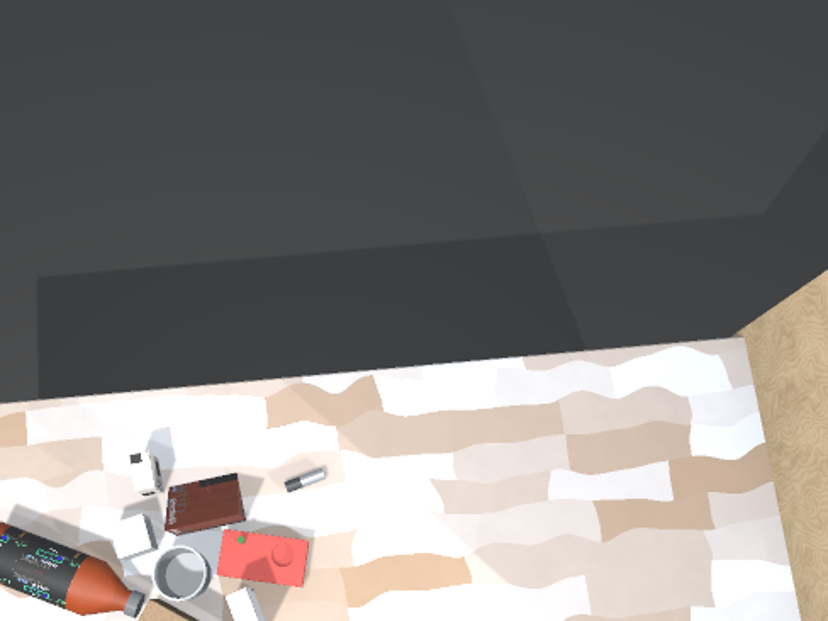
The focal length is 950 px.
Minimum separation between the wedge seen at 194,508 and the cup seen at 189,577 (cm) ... 2cm
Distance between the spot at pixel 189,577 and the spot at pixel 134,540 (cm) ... 8cm
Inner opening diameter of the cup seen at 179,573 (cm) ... 6cm
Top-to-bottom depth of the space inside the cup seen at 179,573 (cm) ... 6cm
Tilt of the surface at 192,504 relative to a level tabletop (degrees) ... 55 degrees
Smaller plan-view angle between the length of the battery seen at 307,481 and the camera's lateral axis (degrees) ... 22 degrees
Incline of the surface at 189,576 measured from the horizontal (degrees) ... 0 degrees
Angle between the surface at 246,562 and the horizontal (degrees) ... 0 degrees
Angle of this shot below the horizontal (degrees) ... 72 degrees
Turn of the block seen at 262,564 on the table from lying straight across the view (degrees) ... 7 degrees
